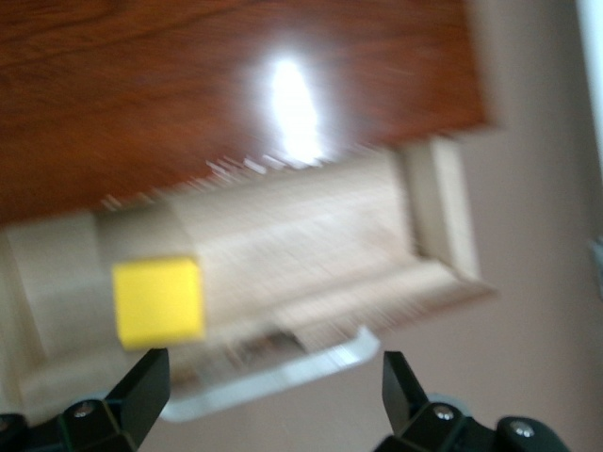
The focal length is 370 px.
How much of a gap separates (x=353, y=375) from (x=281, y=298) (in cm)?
19.8

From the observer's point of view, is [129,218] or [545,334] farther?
[545,334]

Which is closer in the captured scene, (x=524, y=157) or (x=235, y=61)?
(x=235, y=61)

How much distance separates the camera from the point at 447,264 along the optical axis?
0.289 meters

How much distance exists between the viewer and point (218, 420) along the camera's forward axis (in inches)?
16.05

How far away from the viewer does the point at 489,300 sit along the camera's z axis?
48.3 cm

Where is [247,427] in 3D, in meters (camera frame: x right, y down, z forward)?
(-0.065, 0.230, 0.415)

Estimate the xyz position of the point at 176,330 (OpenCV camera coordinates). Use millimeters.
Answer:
(-85, 69, 243)

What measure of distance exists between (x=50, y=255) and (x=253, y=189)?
0.532 feet

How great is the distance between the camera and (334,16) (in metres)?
0.203

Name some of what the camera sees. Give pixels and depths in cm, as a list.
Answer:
- yellow block [157,304]: 24.0 cm

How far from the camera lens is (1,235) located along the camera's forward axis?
264 mm

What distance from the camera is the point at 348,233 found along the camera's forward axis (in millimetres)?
315

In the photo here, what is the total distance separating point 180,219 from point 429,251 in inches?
8.12

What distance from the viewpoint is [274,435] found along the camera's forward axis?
0.423 metres

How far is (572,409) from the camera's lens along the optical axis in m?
0.518

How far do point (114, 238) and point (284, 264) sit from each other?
13.4 cm

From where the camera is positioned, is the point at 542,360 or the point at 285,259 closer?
the point at 285,259
